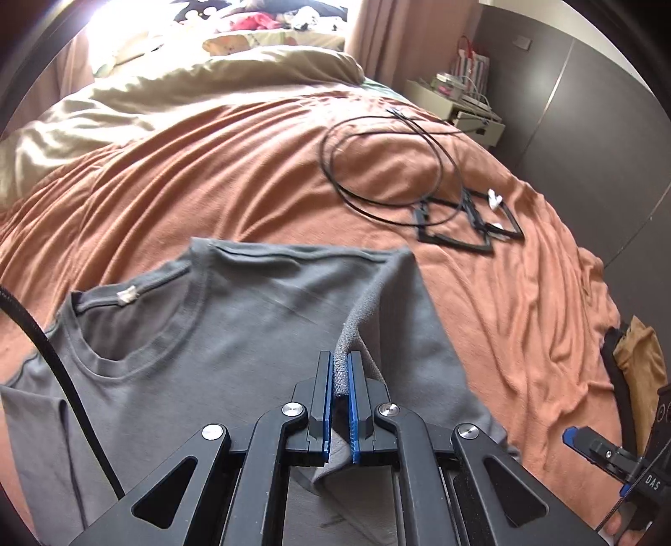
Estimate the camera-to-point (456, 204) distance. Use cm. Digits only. 32.0
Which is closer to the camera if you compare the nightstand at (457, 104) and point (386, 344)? point (386, 344)
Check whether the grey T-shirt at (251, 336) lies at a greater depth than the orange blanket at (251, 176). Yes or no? No.
